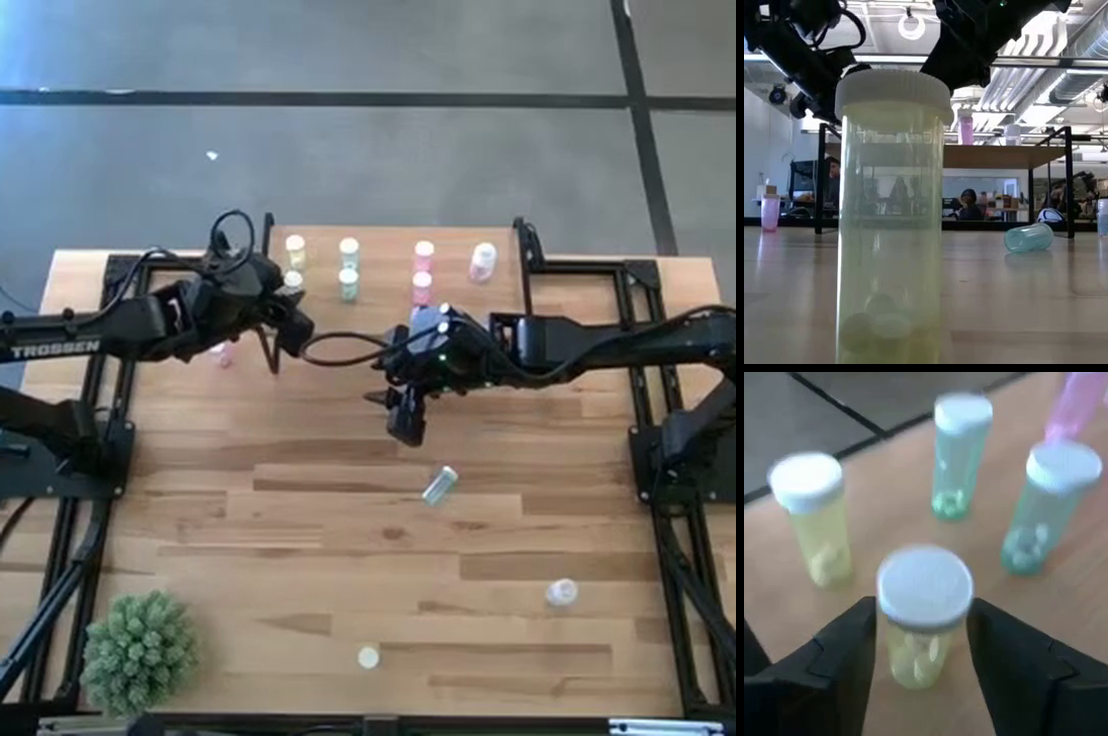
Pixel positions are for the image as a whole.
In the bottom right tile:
**State the distance between the gripper fingertips and the white cap located at column 924, row 614.**
2.4 centimeters.

